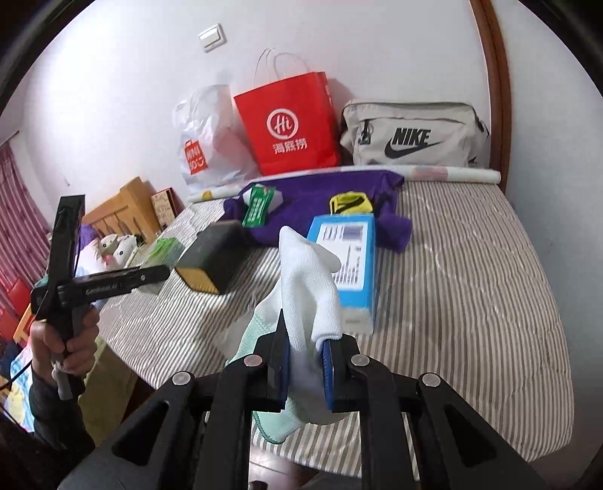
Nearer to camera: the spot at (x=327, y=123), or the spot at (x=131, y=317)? the spot at (x=131, y=317)
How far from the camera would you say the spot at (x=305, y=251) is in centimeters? 11.8 centimeters
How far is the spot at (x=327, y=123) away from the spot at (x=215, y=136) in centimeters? 30.3 centimeters
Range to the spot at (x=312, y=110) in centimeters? 48.2 centimeters
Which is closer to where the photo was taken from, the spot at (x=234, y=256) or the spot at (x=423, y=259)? the spot at (x=423, y=259)
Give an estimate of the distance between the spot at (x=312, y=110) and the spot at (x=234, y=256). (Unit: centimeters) 39.4 centimeters
